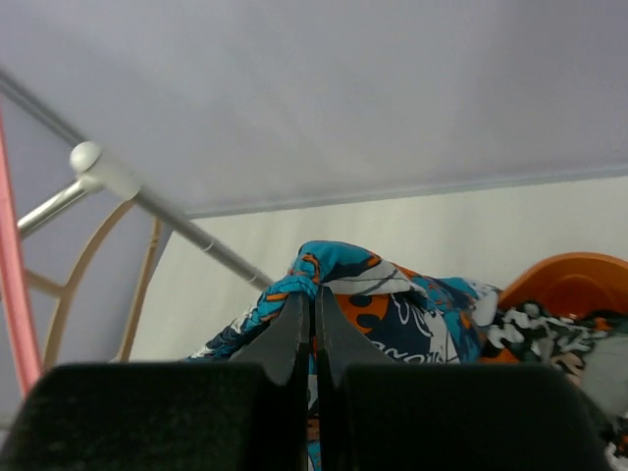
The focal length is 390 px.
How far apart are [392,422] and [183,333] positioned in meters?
0.936

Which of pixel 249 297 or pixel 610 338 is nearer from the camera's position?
pixel 610 338

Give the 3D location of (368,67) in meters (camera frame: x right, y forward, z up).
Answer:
(0.079, 0.598, 0.270)

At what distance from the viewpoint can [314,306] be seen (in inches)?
4.60

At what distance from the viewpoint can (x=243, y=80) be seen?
0.680m

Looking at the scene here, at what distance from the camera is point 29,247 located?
820 millimetres

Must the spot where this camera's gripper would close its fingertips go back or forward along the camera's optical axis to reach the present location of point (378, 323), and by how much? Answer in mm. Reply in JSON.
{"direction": "forward", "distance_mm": 36}

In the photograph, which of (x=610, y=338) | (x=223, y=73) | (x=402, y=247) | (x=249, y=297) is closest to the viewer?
(x=610, y=338)

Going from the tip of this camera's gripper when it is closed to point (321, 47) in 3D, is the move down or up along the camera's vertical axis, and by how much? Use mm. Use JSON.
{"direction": "up", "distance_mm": 316}

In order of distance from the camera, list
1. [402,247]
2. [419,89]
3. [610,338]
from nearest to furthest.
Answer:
[610,338] → [419,89] → [402,247]

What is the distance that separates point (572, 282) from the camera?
1.530ft

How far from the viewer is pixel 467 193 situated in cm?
75.1

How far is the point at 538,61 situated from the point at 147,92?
690mm

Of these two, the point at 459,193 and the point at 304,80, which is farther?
the point at 459,193

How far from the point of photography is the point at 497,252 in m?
0.662

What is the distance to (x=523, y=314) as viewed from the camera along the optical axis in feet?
1.345

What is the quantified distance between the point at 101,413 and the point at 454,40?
2.013 ft

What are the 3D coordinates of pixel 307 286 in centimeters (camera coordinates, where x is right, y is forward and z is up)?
(-0.4, 13.3, -1.6)

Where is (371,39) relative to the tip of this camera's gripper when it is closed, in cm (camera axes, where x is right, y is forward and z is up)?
(8.0, 41.0, 31.2)

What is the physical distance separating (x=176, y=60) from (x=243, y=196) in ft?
1.322

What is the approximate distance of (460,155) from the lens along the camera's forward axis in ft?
2.339

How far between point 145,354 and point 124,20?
0.700 metres

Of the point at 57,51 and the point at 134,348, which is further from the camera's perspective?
the point at 134,348

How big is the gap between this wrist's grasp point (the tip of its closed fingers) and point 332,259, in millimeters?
14

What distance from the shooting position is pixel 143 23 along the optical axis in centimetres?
62.3

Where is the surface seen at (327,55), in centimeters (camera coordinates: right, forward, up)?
(1.4, 59.8, 28.8)

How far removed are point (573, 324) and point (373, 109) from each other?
0.447m
